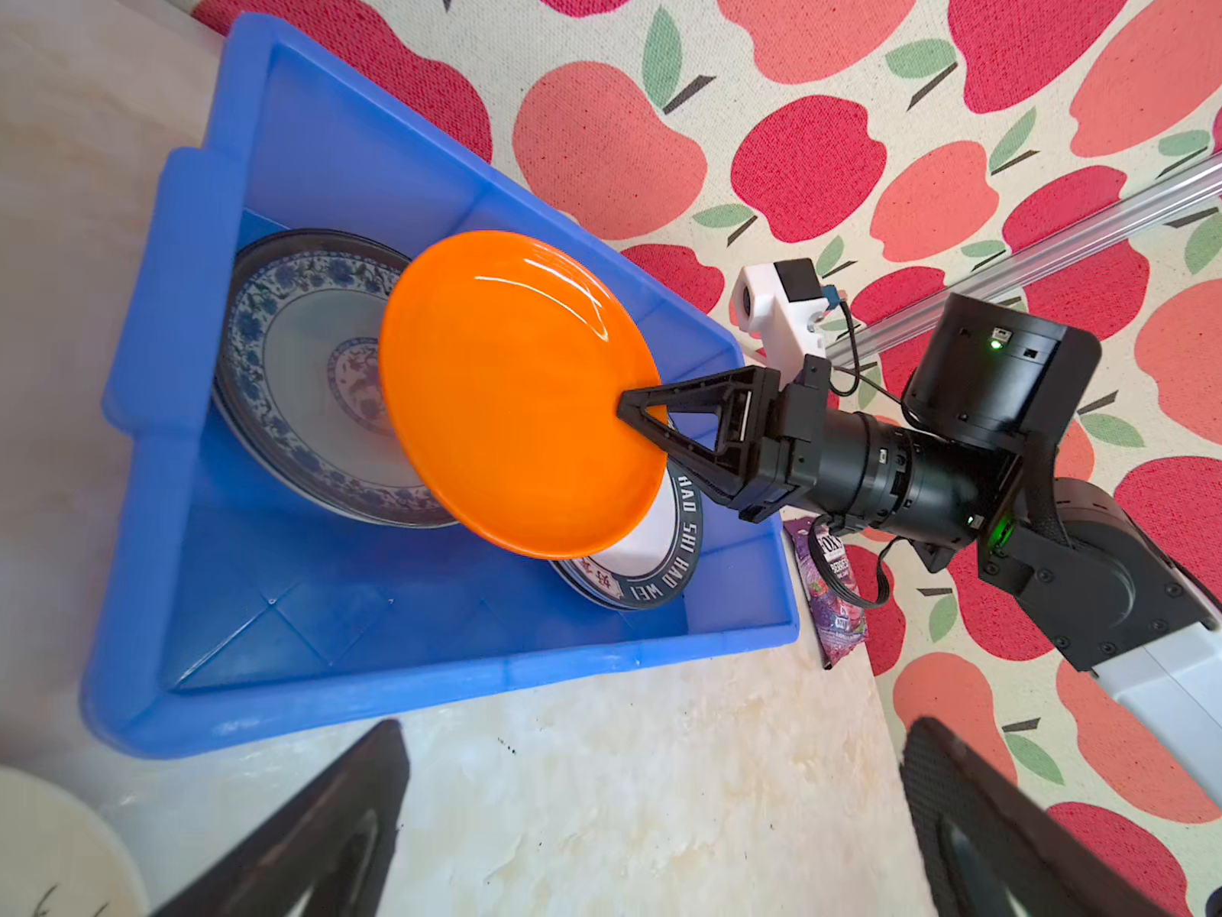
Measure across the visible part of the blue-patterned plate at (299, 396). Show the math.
True size ~ 13.2 cm
Edges: (294, 231), (344, 514)
Size in pixels = sqrt((344 - 294)**2 + (514 - 231)**2) = 287 px
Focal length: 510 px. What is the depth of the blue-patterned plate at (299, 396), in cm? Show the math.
Distance from the camera = focal length * true size / size in pixels = 510 * 13.2 / 287 = 23.5 cm
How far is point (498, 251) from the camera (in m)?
0.25
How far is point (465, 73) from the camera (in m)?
0.36
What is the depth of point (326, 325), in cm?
25.2
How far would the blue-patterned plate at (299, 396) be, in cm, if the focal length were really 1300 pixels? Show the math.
Distance from the camera = focal length * true size / size in pixels = 1300 * 13.2 / 287 = 59.8 cm
